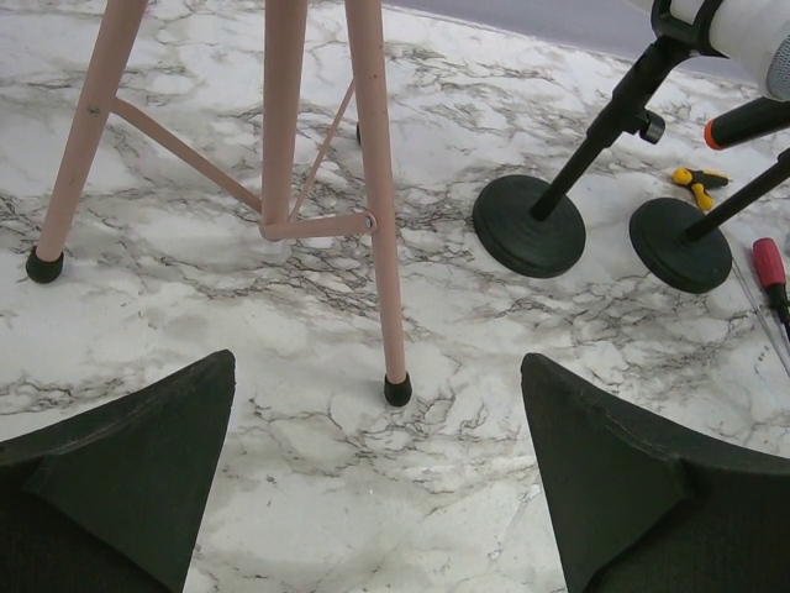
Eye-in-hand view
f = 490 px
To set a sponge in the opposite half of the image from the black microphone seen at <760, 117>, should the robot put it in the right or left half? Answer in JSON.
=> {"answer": "left"}
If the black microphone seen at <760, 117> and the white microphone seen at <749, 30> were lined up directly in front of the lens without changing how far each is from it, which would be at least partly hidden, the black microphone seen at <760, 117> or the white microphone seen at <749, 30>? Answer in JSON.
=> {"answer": "the black microphone"}
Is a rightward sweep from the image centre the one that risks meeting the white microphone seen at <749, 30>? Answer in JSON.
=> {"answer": "yes"}
